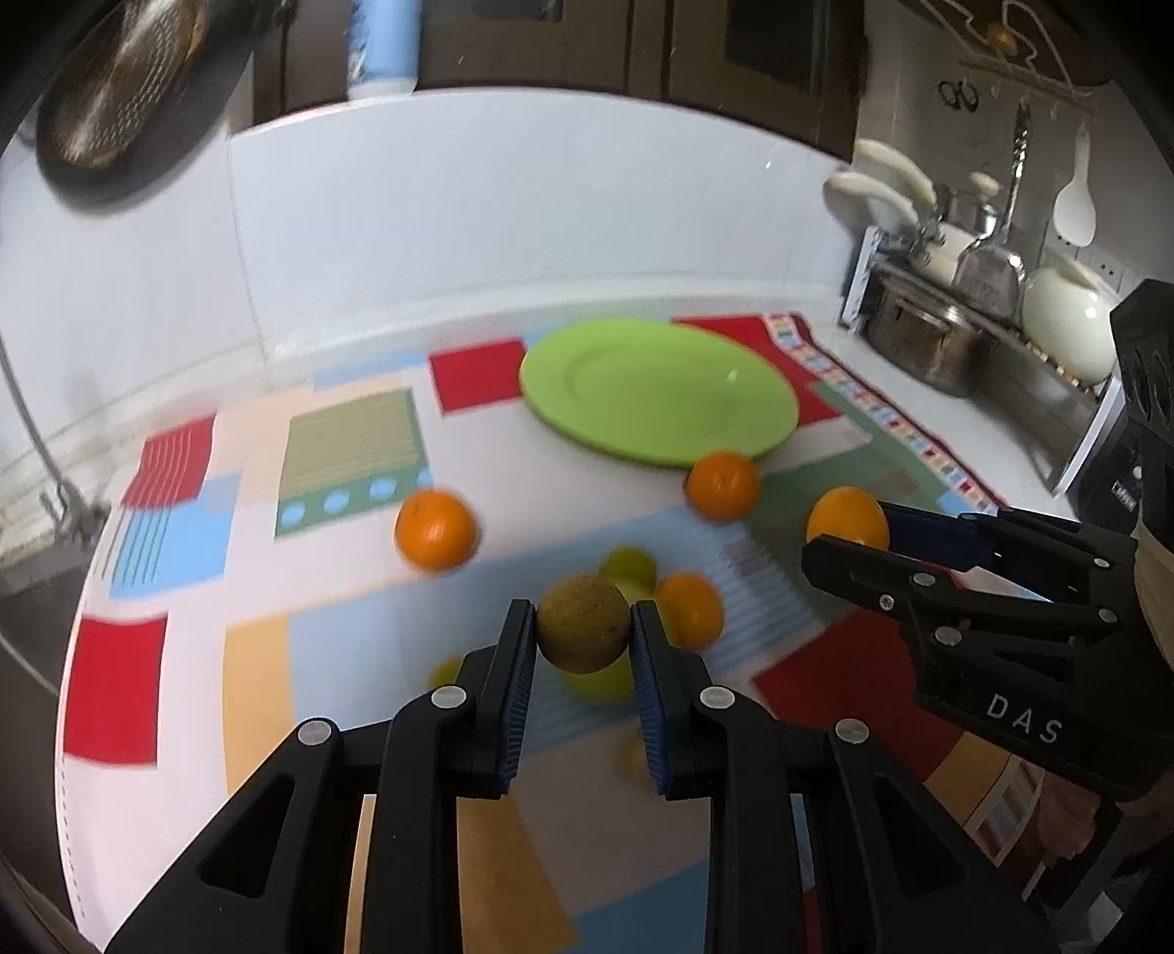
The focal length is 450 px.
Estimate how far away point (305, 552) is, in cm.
21.8
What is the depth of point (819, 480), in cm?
28.7
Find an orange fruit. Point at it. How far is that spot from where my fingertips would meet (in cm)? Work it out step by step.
Where the fingertips would meet: at (581, 615), depth ≈ 13.1 cm
Orange fruit: at (438, 531), depth ≈ 19.9 cm
Forward = object depth − fingertip depth = 19.9 − 13.1 = 6.8 cm
Right of the fingertips ≈ -6.5 cm
Down from the fingertips ≈ -1.9 cm
Straight-line distance = √(forward² + right² + down²) = √(6.8² + (-6.5)² + (-1.9)²) = 9.6 cm
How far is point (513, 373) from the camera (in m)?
0.356
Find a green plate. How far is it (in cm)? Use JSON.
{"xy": [654, 392], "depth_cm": 34.6}
